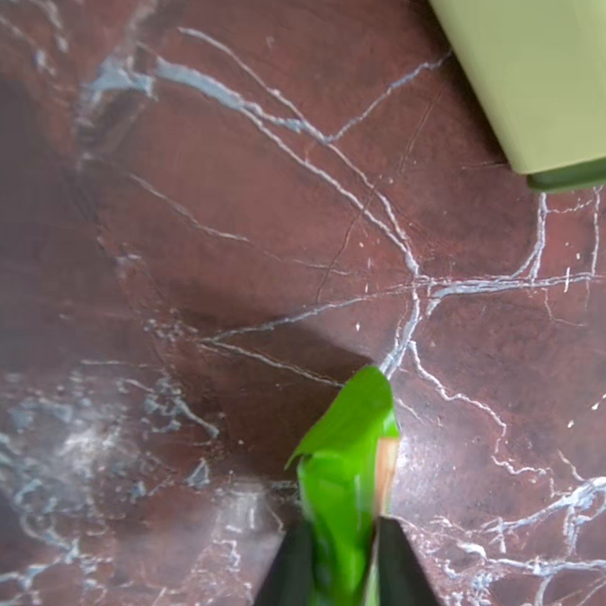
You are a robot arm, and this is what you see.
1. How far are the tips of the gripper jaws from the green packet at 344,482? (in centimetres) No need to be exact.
2
